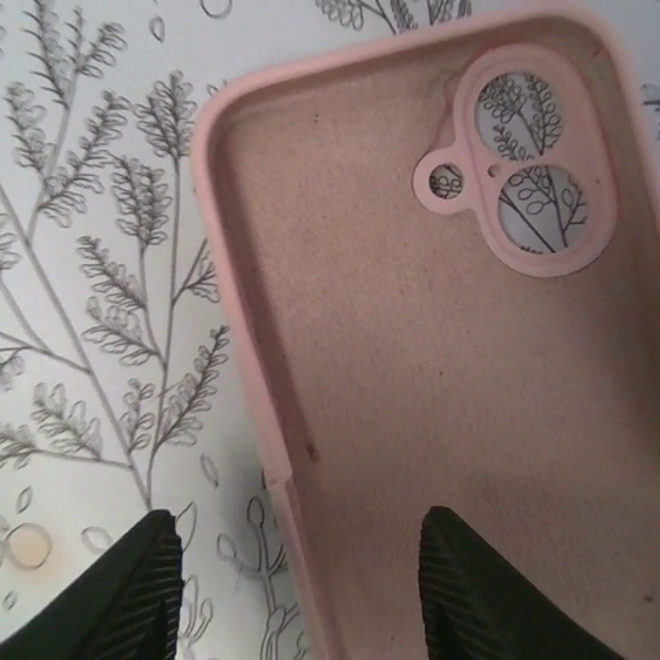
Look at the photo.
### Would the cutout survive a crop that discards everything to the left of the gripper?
Yes.

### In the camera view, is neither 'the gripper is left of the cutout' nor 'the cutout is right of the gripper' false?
Yes.

